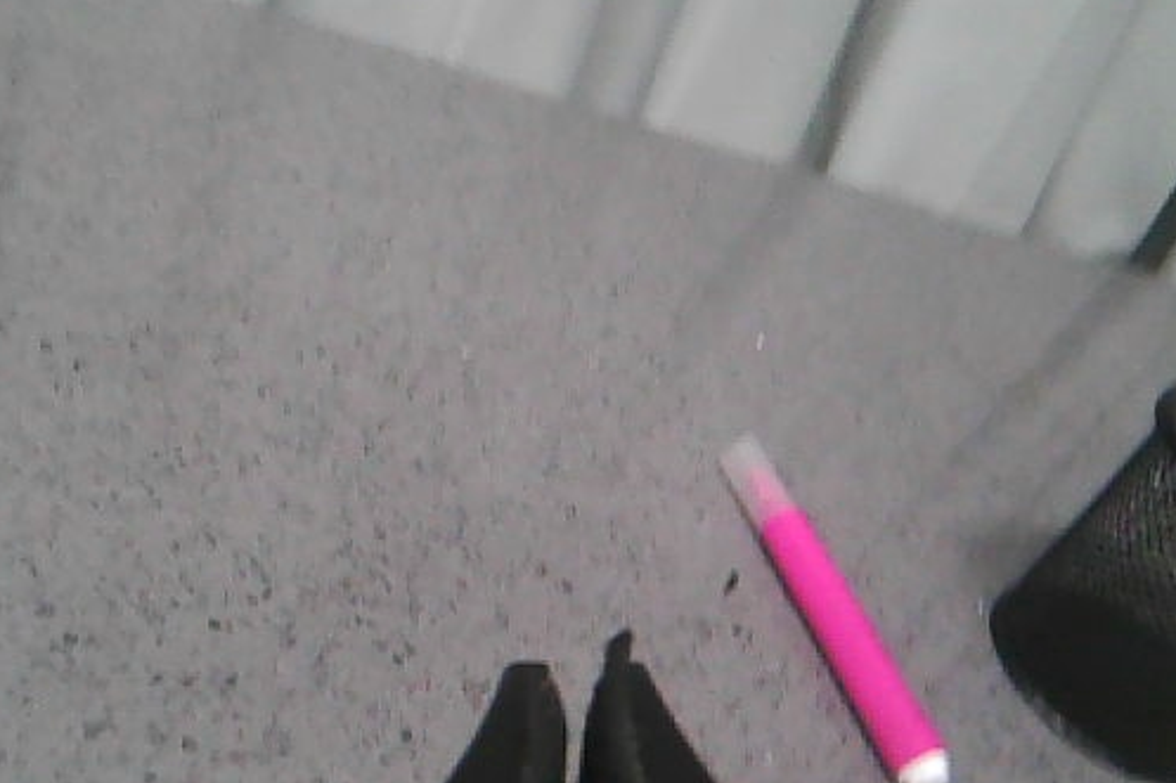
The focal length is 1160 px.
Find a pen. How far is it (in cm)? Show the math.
Pixel: (841, 623)
Opposite edges: (811, 631), (860, 604)
Size in pixels = sqrt((860 - 811)^2 + (631 - 604)^2) = 56 px
Actual size ≈ 1.7 cm
Depth = focal length * actual size / size in pixels = 1160 * 1.7 / 56 = 35.2 cm
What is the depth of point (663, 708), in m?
0.10
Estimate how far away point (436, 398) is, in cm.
37.8
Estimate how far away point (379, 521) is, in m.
0.33
